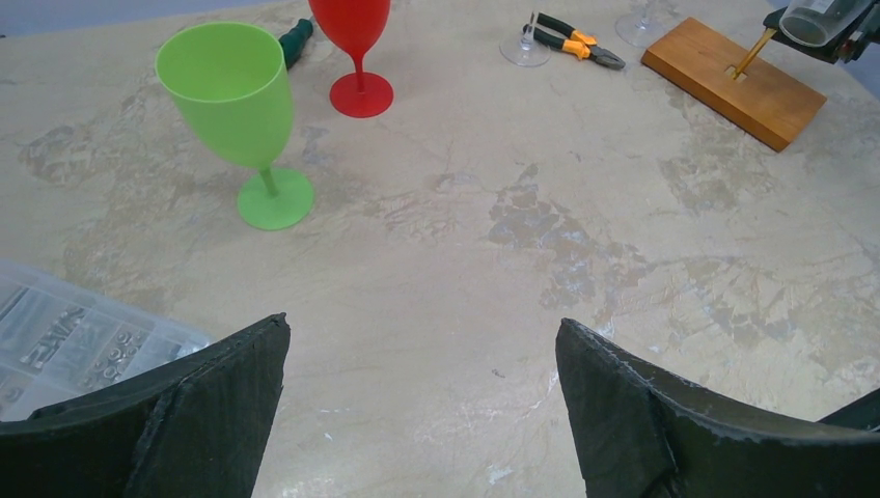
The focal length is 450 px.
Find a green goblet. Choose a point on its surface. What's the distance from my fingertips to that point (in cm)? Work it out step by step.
Where the fingertips would meet: pixel (422, 326), depth ~ 14.8 cm
Green goblet: pixel (221, 73), depth ~ 34.6 cm
Ahead = object depth - fingertip depth = 34.6 - 14.8 = 19.8 cm
Right of the fingertips ~ -16.8 cm
Down from the fingertips ~ -16.5 cm
Total distance = sqrt(ahead**2 + right**2 + down**2) = sqrt(19.8**2 + (-16.8)**2 + (-16.5)**2) = 30.8 cm
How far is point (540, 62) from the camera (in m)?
0.585
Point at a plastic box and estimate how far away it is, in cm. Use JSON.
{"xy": [81, 341], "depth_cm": 34.1}
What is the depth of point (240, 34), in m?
0.328
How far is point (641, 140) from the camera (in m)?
0.536
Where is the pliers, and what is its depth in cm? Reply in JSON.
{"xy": [581, 46], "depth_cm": 58.7}
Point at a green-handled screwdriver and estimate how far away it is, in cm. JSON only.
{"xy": [303, 30], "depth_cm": 54.7}
